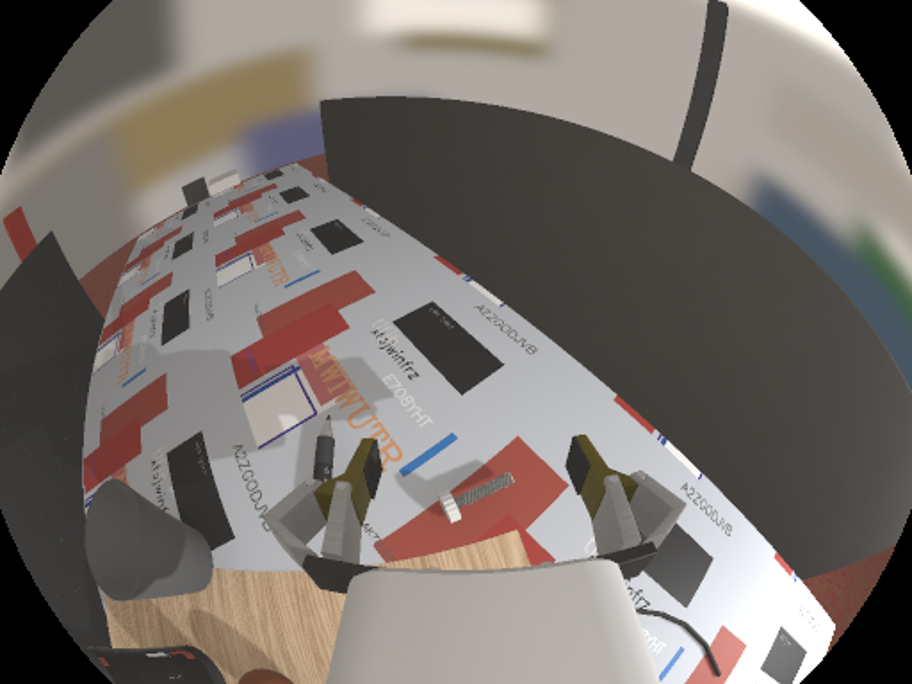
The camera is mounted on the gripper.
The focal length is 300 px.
Measured sideways from the fingers, the position of the marker is 11.2 cm to the left.
According to the wrist camera, the marker sits relative to the claw's center line at 4.4 cm down.
Per the wrist feed, pointing the jaws at the bolt needs a move down.
